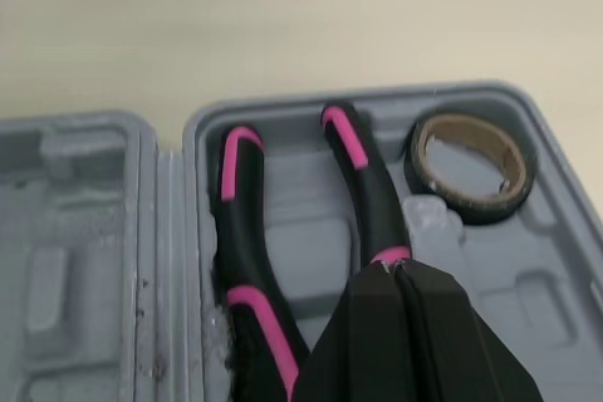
1. check: width of the tape roll < 6.8 cm? True or false?
True.
2. Please compute the straight-line distance between the tool case at (x=92, y=372) and the tape roll at (x=510, y=151). No need to be exact.
I'd say 14 cm.
